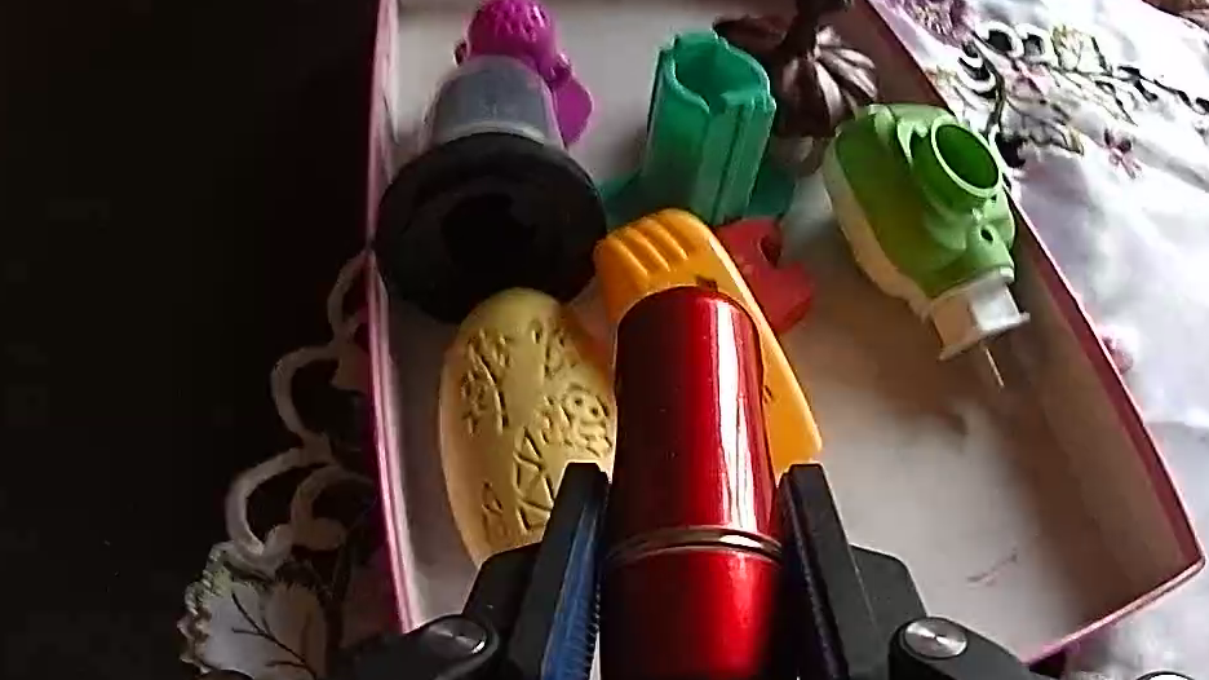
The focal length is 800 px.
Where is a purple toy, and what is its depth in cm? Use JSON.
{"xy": [517, 32], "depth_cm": 23.7}
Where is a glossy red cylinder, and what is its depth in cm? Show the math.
Position in the image: (698, 407)
Opposite edges: (607, 525), (777, 510)
Span in pixels = sqrt((777 - 607)^2 + (525 - 510)^2) = 171 px
True span: about 2.2 cm
Depth = focal length * true span / span in pixels = 800 * 2.2 / 171 = 10.3 cm
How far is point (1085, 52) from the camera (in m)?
0.393
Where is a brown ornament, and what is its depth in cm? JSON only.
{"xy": [814, 58], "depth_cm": 25.6}
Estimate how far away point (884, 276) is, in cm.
22.6
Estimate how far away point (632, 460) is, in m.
0.106
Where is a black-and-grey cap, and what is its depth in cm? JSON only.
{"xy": [491, 213], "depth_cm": 19.2}
